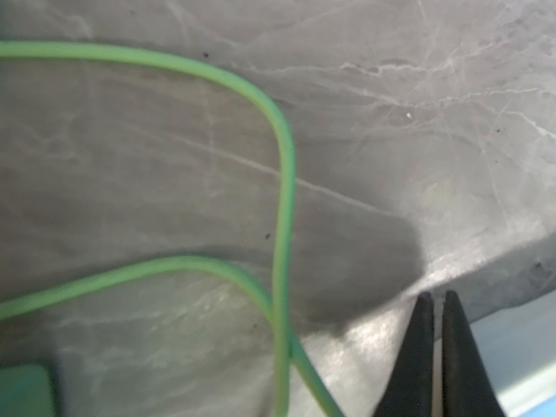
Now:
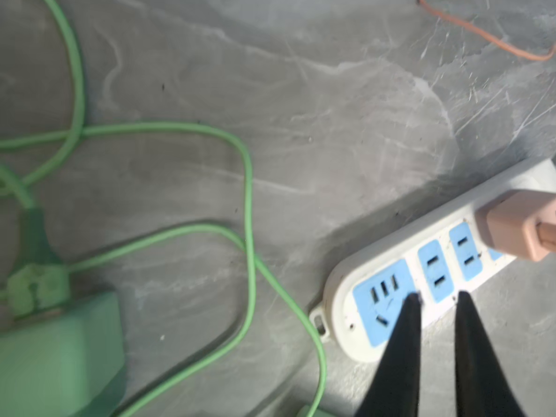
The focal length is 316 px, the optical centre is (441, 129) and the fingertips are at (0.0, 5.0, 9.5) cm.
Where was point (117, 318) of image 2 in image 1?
[49, 408]
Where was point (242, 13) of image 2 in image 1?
out of view
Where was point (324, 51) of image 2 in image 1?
out of view
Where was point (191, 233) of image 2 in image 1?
[185, 271]
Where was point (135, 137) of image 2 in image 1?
[81, 70]
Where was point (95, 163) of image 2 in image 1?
[6, 117]
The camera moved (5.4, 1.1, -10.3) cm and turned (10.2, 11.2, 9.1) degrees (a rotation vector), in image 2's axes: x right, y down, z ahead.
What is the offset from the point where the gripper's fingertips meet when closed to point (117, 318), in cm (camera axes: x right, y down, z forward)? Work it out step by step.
Match in image 1: (49, 408)
Lens distortion: small
With the camera's turn undone = (49, 408) rotated by (-10.2, -11.2, -9.1) degrees = (-241, 808)
Parallax in y = 808 − 318 = 490 px
Pixels from centre = 808 − 129 = 679 px
Depth = (focal length × move down − pixels from centre × move ahead) / parallax = (316 × 1.1 − 679 × (-10.3)) / 490 = (347.6 − (-6993.7)) / 490 = 7341.3 / 490 = 15.0 cm
Right of the camera ≈ -15.4 cm
Down from the camera ≈ 8.4 cm
Offset = (right, down, depth) − fingertips = (-15.4, 8.4, 15.0) − (0.0, 5.0, 9.5) = (-15.4, 3.4, 5.5) cm
Between the fingers? no
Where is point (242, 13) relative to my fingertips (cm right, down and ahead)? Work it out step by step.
Match in image 1: out of view, so can't triangulate
Depth by eye ≈ 19.4 cm
Right of the camera ≈ -12.2 cm
Down from the camera ≈ -6.7 cm
Offset = (right, down, depth) − fingertips = (-12.2, -6.7, 19.4) − (0.0, 5.0, 9.5) = (-12.2, -11.7, 9.9) cm
Between the fingers? no
